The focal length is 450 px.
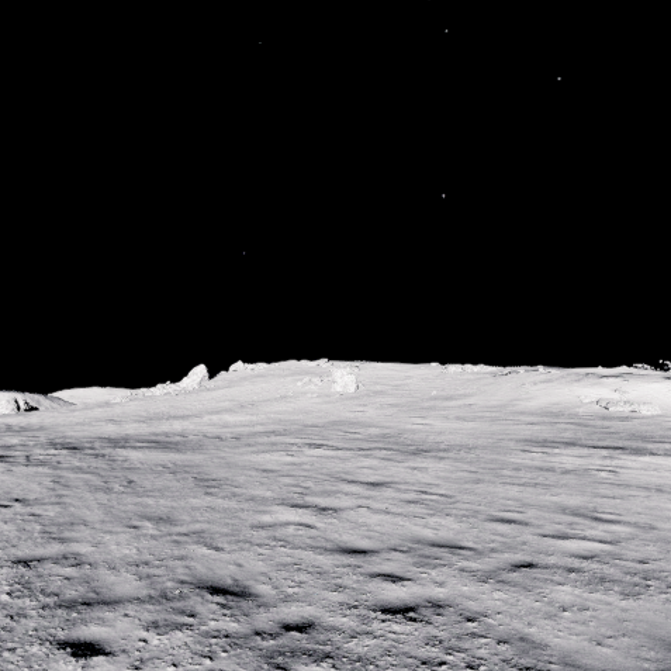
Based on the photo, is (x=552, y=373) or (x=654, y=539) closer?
(x=654, y=539)

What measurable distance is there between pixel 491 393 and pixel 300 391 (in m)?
18.1

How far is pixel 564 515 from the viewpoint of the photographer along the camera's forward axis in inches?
427

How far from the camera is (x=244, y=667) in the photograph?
458 centimetres

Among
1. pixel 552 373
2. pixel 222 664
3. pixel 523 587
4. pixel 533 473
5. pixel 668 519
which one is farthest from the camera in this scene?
pixel 552 373

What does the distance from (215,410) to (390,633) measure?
37449 mm

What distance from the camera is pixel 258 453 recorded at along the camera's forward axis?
1914 centimetres

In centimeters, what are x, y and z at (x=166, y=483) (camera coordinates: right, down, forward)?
(-504, 440, 1321)

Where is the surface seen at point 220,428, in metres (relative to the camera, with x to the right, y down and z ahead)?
(-7.91, 6.35, 30.22)

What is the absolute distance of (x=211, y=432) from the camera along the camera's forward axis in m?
28.0

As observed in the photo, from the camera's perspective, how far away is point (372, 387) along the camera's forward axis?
4583cm

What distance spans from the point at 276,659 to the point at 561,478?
12695 mm

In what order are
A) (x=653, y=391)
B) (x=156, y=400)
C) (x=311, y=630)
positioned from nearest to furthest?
(x=311, y=630)
(x=653, y=391)
(x=156, y=400)

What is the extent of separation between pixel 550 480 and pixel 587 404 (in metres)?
20.7

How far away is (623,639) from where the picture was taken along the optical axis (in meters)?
5.59

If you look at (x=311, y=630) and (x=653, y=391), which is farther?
(x=653, y=391)

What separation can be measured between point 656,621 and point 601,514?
5.44m

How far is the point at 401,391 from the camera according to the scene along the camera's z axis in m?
43.3

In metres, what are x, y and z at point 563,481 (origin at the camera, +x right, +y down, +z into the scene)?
(6.74, 4.40, 14.50)

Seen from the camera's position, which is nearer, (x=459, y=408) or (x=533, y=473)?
(x=533, y=473)

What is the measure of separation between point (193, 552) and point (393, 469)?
9356 mm

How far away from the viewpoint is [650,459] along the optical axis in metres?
18.5

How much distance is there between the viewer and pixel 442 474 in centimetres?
1513
